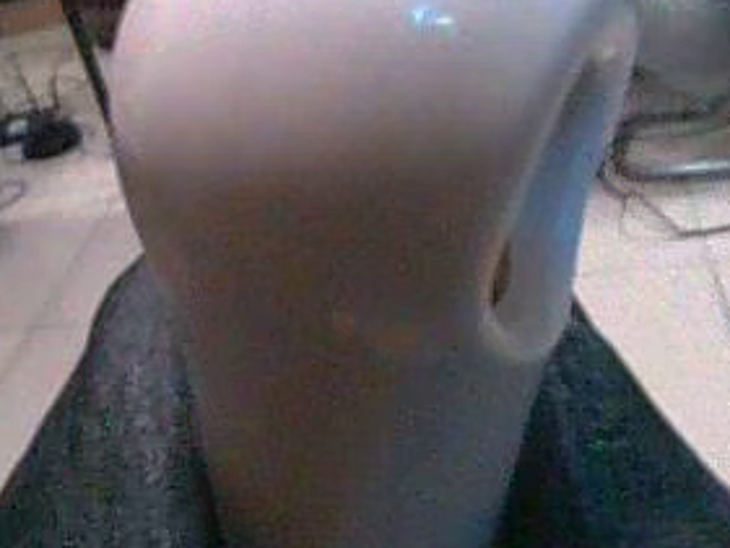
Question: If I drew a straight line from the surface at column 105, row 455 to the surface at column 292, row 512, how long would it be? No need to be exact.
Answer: 12 mm

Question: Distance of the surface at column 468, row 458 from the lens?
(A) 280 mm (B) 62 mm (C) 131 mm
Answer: (B) 62 mm

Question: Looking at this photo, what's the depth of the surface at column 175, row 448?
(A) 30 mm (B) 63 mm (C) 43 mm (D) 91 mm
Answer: (B) 63 mm

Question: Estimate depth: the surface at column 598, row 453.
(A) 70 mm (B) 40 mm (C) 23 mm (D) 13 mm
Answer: (A) 70 mm

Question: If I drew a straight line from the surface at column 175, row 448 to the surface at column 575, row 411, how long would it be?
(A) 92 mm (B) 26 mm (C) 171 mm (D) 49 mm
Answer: (B) 26 mm

